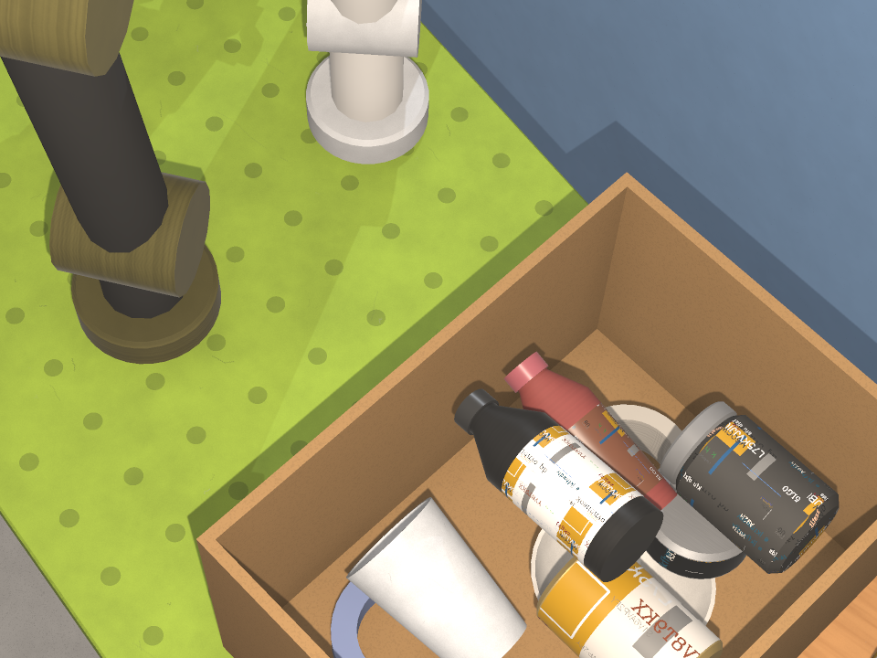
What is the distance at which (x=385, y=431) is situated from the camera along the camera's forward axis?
1299 millimetres

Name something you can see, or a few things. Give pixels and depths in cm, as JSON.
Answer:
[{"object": "bottle", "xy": [561, 485], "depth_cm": 122.3}]

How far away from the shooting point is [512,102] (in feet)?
7.638

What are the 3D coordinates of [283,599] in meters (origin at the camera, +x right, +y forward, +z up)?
(-0.114, 1.390, -0.199)

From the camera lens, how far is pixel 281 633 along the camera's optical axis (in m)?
1.182

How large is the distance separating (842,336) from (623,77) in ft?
1.206

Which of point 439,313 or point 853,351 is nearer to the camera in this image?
point 439,313

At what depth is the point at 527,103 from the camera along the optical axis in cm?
229.3

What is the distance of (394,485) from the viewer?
55.14 inches

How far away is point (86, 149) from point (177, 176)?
0.199 meters

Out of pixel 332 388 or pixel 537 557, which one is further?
pixel 332 388

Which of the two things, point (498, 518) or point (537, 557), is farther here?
point (498, 518)

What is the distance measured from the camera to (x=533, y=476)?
1232 millimetres

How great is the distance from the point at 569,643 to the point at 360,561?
178 millimetres

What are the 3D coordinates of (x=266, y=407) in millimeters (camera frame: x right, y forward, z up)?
(-136, 1483, -62)

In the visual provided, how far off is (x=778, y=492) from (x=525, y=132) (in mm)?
1142

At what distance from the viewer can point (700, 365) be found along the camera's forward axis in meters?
1.418

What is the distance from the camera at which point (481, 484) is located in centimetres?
145.2
